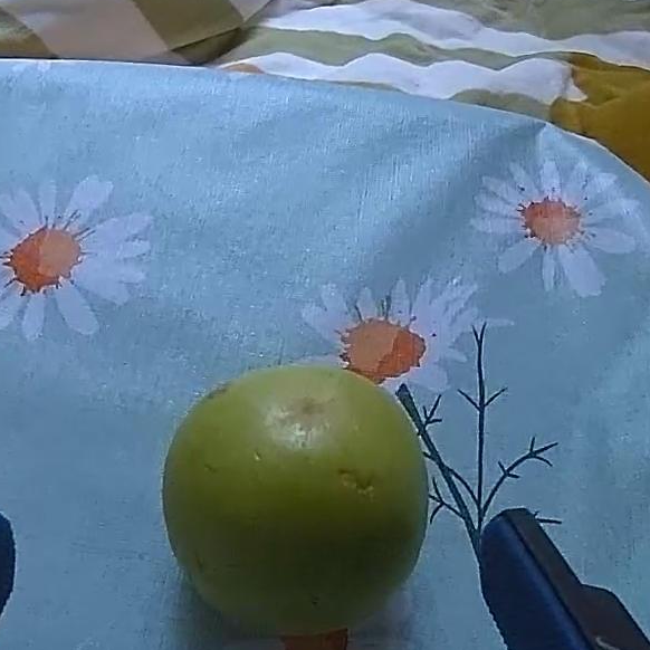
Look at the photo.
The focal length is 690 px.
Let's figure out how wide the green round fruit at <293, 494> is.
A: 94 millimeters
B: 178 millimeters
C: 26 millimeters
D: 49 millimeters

D: 49 millimeters

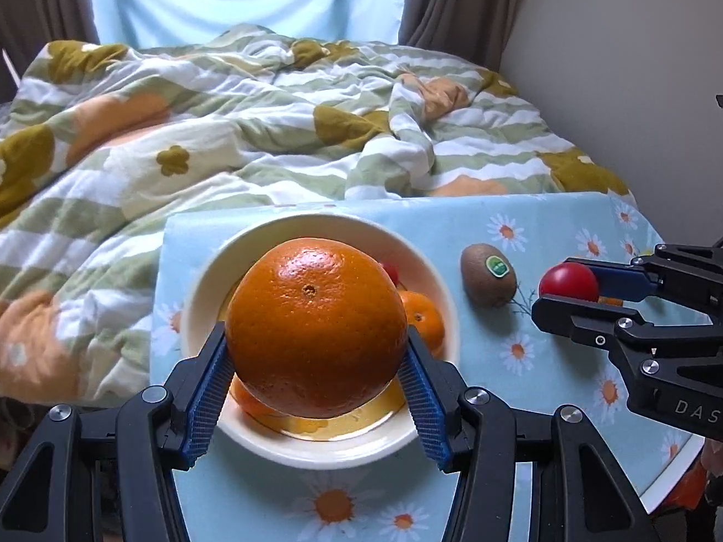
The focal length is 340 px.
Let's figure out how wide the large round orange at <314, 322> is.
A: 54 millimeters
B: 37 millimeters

A: 54 millimeters

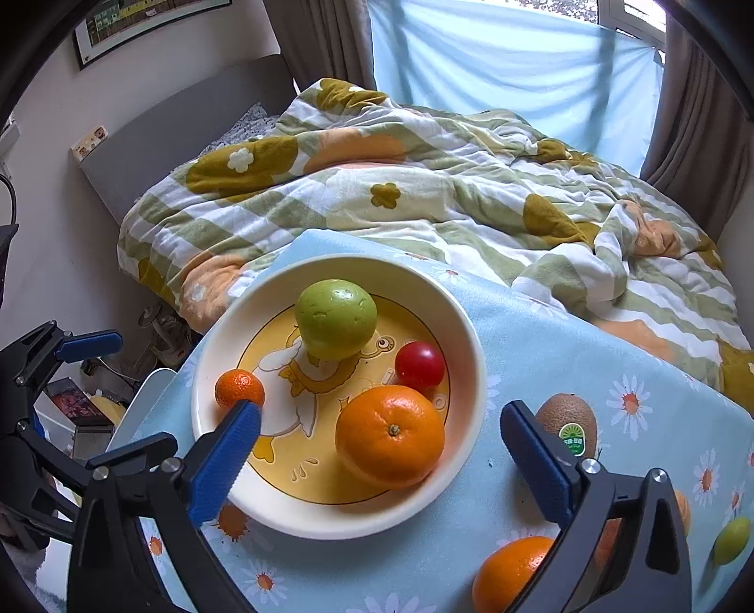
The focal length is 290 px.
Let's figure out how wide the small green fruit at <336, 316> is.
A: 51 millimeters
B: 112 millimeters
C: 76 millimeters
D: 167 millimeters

A: 51 millimeters

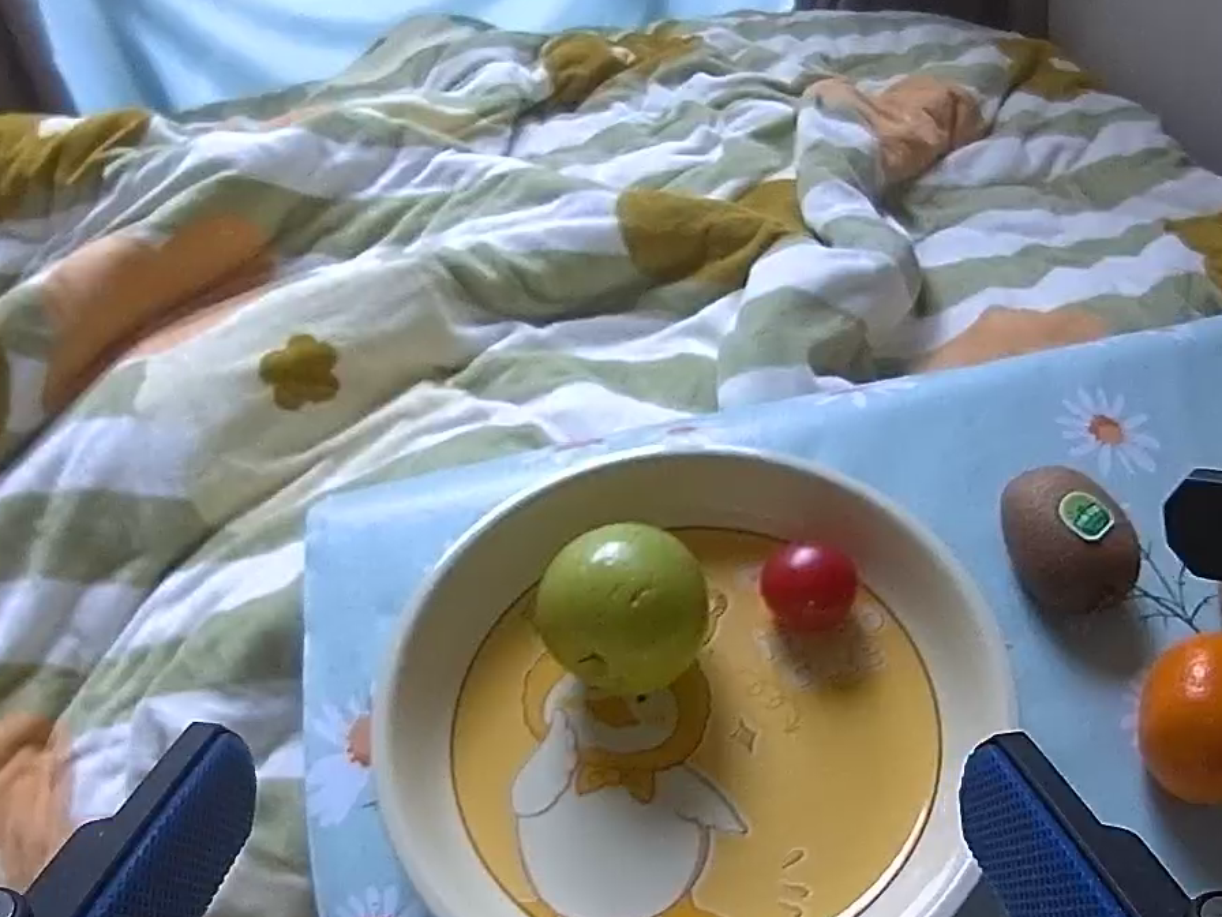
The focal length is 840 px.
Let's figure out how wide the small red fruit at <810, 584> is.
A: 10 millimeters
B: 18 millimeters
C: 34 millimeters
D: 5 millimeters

C: 34 millimeters

